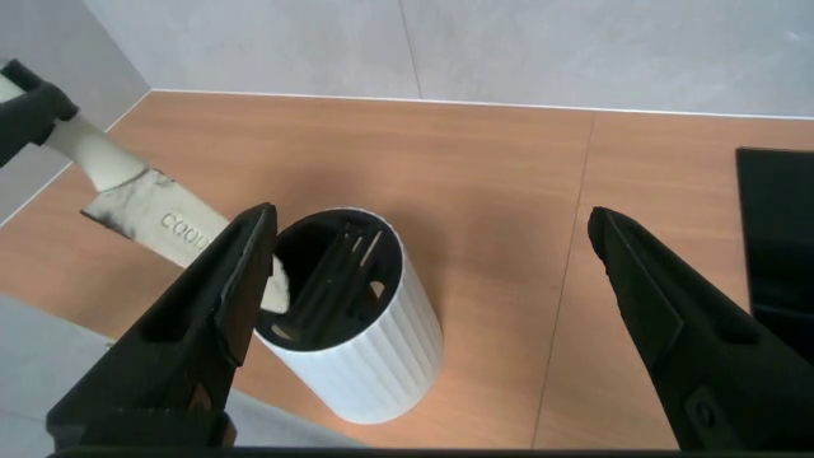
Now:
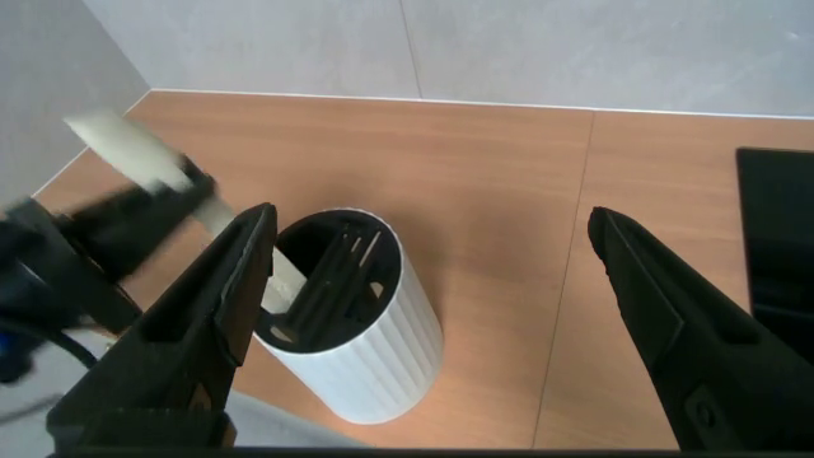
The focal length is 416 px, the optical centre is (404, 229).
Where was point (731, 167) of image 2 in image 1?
[731, 167]
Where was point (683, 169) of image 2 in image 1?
[683, 170]
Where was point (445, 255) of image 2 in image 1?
[446, 255]
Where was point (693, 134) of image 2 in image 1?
[693, 134]
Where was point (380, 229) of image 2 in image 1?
[382, 229]
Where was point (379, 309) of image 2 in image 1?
[380, 308]
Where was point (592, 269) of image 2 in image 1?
[592, 269]
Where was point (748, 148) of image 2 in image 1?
[747, 148]
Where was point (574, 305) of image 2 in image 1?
[574, 306]
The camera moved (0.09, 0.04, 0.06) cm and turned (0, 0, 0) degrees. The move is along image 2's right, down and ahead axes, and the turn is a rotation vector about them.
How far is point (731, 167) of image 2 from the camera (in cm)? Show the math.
In image 1: (731, 167)
Lens distortion: small
Corrected for the turn = (731, 167) rotated by (0, 0, 0) degrees = (731, 167)
Shift in x = 731 − 731 = 0 px, too small to triangulate
Depth by eye ≈ 54.7 cm
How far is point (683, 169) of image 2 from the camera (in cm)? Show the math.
In image 1: (683, 170)
Lens distortion: small
Corrected for the turn = (683, 170) rotated by (0, 0, 0) degrees = (683, 170)
Shift in y = 170 − 169 = 1 px, too small to triangulate
Depth by eye ≈ 56.4 cm
